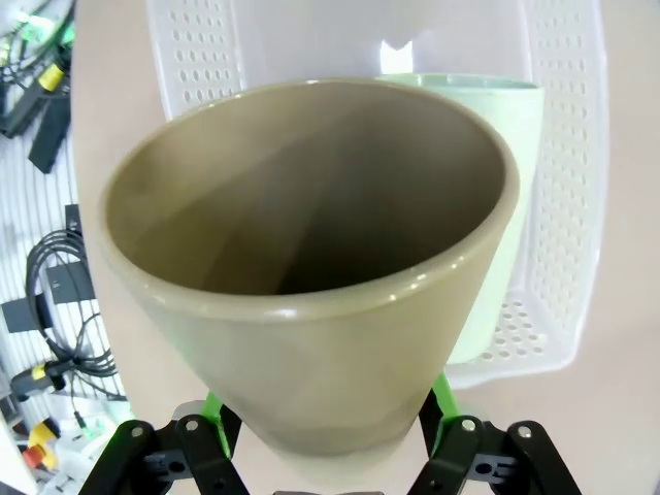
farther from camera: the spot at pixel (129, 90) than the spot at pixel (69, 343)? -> no
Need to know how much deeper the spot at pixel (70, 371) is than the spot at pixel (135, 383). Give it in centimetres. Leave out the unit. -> 17.9
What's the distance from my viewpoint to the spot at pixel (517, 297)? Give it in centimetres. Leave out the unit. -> 26.1
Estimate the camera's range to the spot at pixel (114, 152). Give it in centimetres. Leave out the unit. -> 28.7
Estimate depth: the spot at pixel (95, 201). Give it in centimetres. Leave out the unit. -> 29.8
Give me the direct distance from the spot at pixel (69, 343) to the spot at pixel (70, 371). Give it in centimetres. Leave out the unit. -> 4.9
